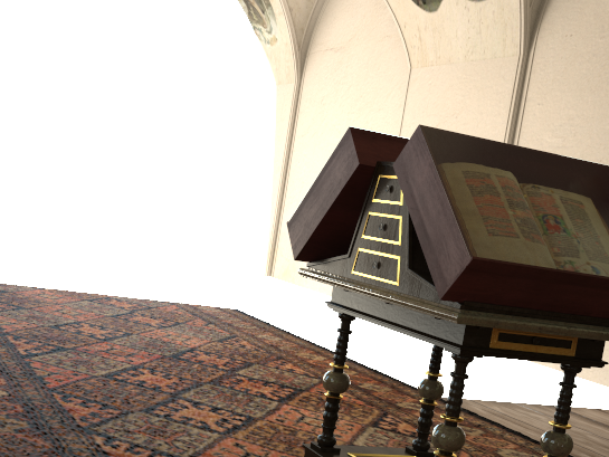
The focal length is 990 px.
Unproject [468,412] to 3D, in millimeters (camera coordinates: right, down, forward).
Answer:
(1414, 1583, 8408)

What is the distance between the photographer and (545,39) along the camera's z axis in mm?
13996

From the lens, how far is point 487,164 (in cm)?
454

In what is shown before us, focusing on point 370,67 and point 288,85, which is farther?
point 288,85

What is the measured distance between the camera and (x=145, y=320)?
11.1 metres

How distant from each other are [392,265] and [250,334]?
6674 millimetres

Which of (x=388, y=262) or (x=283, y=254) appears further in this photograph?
(x=283, y=254)

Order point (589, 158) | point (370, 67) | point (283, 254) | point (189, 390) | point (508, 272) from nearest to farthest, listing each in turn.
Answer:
point (508, 272)
point (189, 390)
point (589, 158)
point (370, 67)
point (283, 254)

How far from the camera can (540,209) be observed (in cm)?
447

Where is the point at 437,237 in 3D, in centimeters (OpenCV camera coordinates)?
(57, 4, 425)

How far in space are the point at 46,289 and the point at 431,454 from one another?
7.83 meters

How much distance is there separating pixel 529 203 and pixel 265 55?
1863 centimetres

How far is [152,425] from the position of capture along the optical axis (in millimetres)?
6199

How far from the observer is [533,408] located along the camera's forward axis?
9.35 m

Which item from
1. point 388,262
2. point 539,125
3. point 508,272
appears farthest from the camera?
point 539,125

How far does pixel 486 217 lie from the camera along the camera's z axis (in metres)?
4.25

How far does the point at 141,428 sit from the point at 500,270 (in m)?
2.89

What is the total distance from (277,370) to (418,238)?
4899mm

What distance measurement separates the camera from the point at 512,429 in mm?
7948

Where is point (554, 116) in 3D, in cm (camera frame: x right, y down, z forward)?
(339, -150, 1356)

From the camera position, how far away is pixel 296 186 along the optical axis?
20919mm

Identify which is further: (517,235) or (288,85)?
(288,85)

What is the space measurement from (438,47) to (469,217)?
12.4 metres
